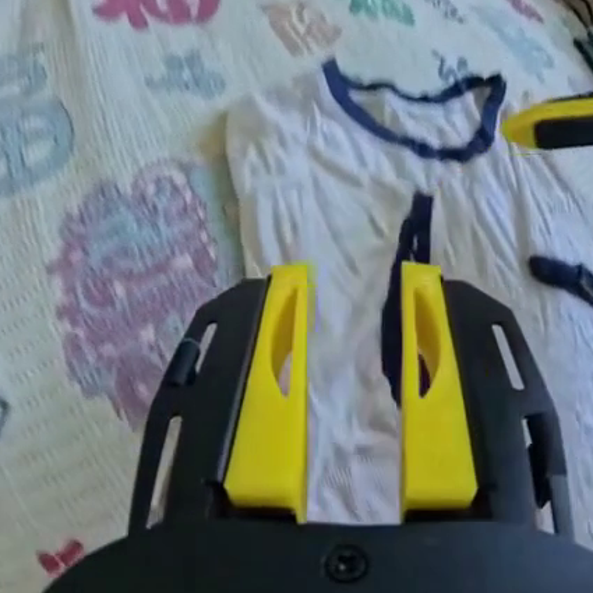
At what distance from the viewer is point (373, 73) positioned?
32.1cm

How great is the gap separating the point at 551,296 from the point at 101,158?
374 mm

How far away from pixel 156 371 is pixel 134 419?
0.029 metres

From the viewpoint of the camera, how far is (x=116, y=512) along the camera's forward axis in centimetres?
18.5

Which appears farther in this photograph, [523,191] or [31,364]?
[523,191]

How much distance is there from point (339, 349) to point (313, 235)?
0.251 ft

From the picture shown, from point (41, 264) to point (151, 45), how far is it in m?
0.198

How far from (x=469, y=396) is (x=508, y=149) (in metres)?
0.360

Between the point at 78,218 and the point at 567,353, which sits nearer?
the point at 78,218

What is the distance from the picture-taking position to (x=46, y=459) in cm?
18.2

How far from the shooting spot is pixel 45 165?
8.90 inches

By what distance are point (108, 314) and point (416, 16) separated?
0.458 metres

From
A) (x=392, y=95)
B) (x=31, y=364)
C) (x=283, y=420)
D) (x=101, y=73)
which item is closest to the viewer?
(x=283, y=420)

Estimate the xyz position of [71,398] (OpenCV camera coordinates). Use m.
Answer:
(-0.124, 0.057, 0.196)

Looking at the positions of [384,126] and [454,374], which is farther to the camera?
[384,126]

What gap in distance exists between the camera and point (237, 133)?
267 millimetres

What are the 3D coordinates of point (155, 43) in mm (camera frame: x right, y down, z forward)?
(-125, -204, 276)

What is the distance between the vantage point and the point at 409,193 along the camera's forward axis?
11.32 inches

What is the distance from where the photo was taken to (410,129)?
1.005 ft

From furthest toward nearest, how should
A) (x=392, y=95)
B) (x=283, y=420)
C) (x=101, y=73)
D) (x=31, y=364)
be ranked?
(x=392, y=95) → (x=101, y=73) → (x=31, y=364) → (x=283, y=420)

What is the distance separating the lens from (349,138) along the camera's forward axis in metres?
0.288

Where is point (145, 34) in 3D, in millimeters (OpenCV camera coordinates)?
(-137, -215, 276)

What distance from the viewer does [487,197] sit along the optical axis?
1.011 feet
